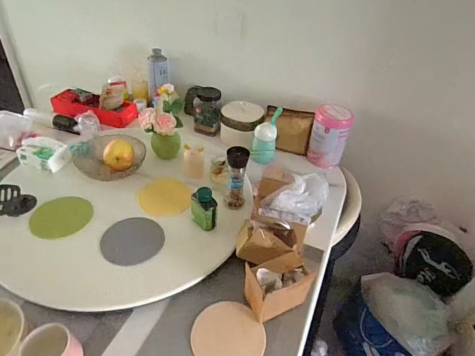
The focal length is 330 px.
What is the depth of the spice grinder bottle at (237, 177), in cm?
90.8
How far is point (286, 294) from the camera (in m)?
0.690
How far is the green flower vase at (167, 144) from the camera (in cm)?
106.2
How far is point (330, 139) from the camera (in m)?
1.091
